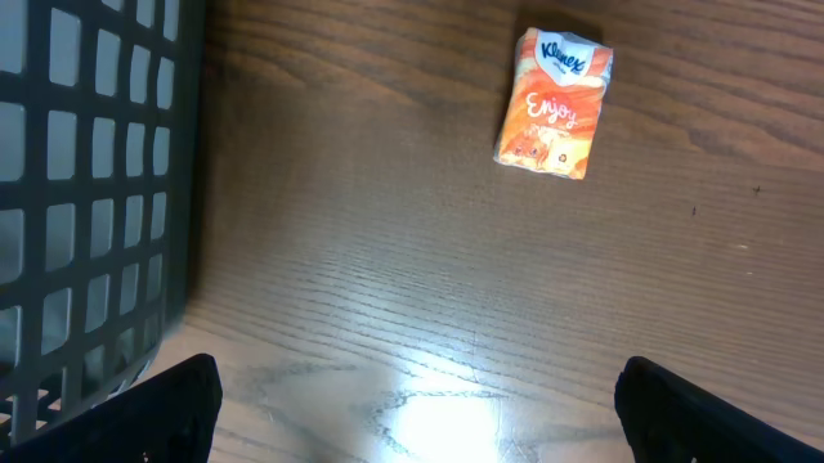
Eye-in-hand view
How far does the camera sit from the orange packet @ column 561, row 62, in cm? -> 22.7 cm
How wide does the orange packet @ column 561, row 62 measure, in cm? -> 4.9 cm
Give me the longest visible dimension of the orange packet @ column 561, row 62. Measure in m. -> 0.076 m
